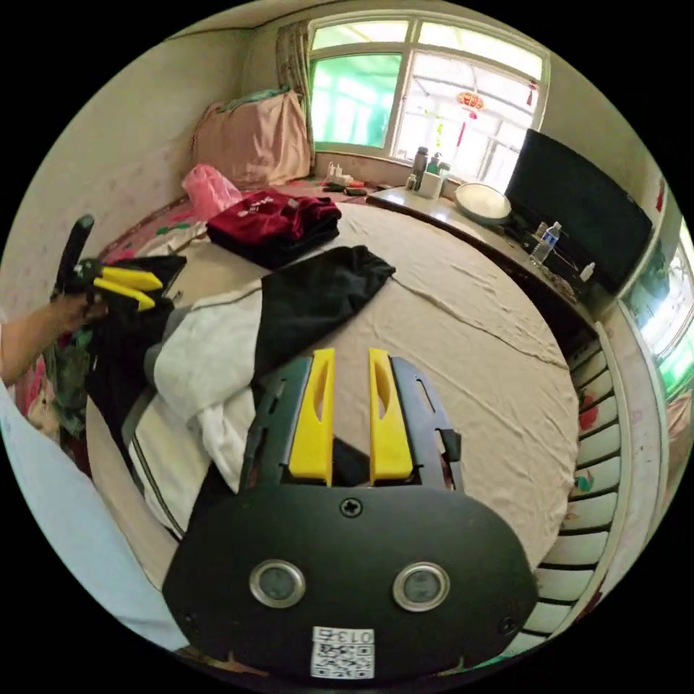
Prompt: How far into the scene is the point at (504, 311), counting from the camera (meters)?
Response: 0.457 meters

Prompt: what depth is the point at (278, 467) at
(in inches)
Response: 2.3 inches

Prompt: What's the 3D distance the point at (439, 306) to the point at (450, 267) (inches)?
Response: 8.1 inches

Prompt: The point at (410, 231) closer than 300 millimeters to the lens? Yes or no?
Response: No

